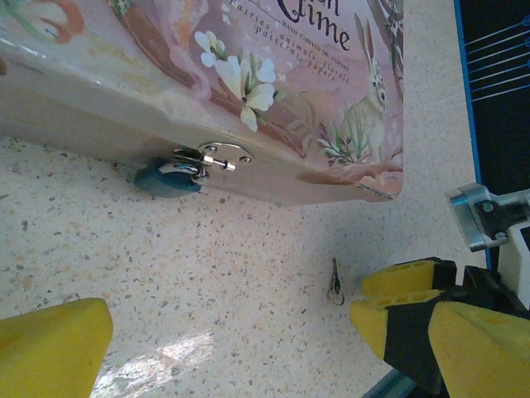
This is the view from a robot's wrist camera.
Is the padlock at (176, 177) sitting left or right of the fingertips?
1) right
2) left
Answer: 2) left
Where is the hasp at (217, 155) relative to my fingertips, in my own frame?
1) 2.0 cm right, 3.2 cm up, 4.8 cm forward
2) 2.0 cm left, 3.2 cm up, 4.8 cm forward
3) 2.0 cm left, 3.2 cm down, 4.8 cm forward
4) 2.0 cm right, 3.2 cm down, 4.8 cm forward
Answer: 2) 2.0 cm left, 3.2 cm up, 4.8 cm forward
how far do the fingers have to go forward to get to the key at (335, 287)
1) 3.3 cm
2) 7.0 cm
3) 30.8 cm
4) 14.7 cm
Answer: 4) 14.7 cm
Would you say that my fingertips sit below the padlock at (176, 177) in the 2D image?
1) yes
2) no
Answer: 1) yes
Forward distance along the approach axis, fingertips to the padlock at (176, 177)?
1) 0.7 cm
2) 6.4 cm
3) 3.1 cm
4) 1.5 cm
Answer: 2) 6.4 cm
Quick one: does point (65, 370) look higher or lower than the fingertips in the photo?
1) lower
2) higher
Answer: 1) lower
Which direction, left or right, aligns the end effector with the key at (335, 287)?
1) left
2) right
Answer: 2) right
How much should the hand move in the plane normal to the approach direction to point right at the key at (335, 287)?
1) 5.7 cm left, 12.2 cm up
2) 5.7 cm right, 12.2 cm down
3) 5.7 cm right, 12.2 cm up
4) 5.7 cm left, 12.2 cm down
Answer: 2) 5.7 cm right, 12.2 cm down
